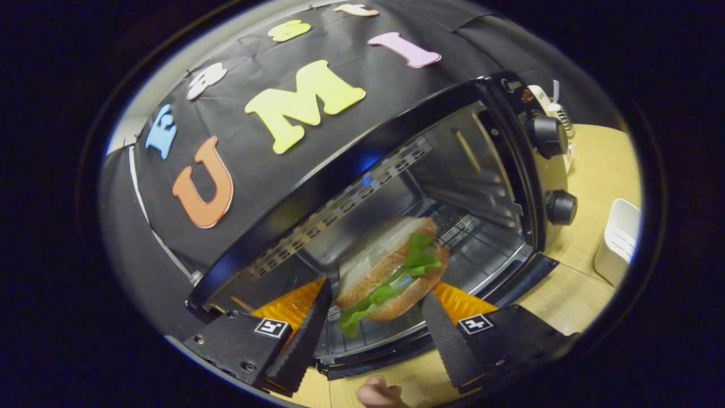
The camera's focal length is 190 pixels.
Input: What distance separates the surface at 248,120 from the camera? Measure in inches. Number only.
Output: 18
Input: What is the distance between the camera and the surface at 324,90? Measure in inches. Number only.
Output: 19
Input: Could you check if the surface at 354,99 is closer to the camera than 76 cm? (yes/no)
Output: Yes
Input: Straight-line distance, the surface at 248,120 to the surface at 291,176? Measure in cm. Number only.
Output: 29
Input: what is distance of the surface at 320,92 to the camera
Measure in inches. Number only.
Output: 19
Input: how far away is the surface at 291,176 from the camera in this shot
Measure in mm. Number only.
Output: 516
